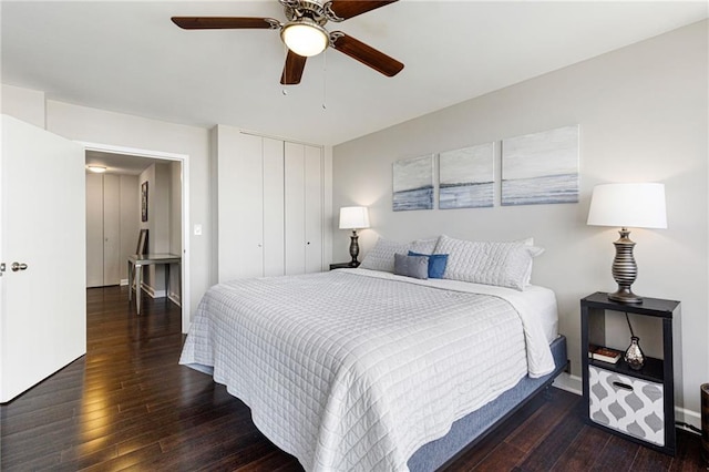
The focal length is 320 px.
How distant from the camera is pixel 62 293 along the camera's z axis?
9.34ft

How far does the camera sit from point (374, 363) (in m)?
1.23

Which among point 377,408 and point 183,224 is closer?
point 377,408

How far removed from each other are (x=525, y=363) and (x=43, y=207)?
3727 mm

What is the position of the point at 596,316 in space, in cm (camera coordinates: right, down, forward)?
(176, 58, 236)

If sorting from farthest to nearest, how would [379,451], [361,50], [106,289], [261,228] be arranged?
[106,289]
[261,228]
[361,50]
[379,451]

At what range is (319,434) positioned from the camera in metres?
1.20

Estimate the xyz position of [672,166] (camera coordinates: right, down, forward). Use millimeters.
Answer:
(2033, -442, 2074)

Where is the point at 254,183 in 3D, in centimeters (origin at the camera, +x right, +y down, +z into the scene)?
(-128, -67, 415)

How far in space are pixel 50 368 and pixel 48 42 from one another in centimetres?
245

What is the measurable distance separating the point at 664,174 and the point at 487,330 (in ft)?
5.35

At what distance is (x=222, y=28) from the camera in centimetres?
162

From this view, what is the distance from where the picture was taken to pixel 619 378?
1.96 meters

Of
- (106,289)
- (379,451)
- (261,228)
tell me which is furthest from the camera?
(106,289)

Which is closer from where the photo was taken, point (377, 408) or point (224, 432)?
point (377, 408)

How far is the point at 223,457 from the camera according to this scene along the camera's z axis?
172 cm

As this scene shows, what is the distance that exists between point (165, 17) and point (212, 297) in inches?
71.4

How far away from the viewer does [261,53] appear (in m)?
2.30

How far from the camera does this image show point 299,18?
157 cm

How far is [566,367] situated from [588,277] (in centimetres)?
71

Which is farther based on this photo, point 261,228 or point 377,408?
point 261,228

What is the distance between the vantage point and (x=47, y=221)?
8.73 feet

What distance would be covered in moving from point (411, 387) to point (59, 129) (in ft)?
13.0
